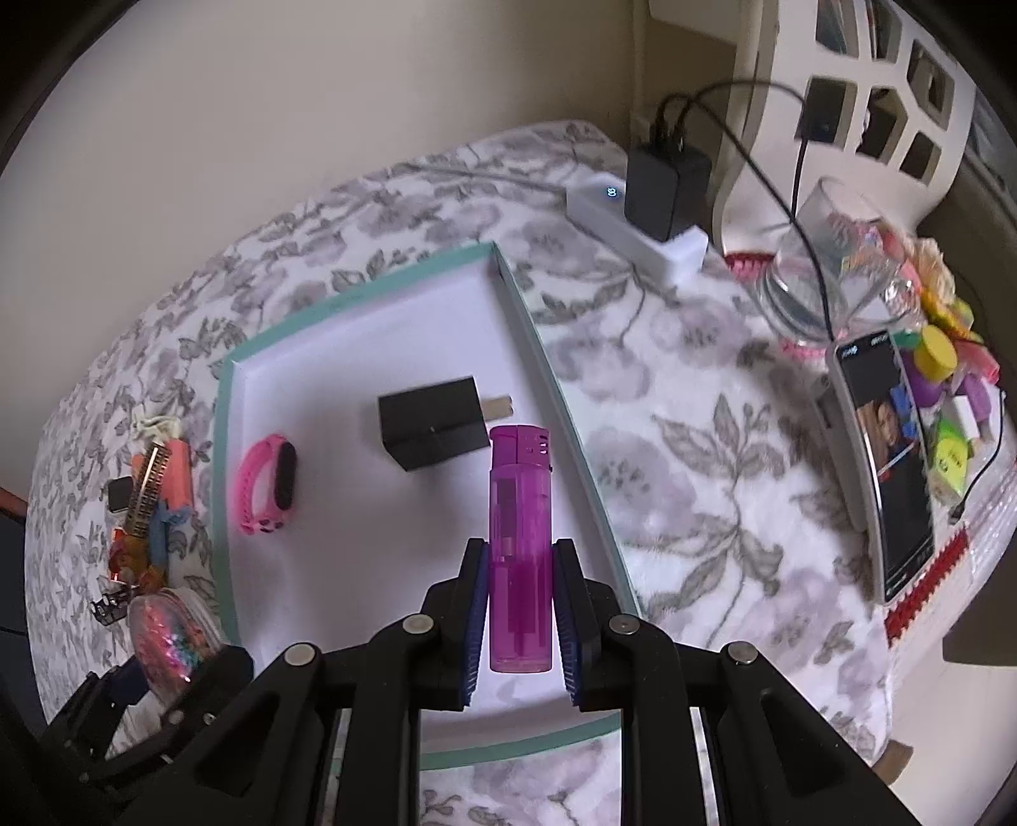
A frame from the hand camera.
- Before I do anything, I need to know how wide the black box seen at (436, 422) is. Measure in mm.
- 50 mm.
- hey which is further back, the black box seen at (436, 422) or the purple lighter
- The black box.
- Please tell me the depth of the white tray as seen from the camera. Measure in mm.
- 211 mm.
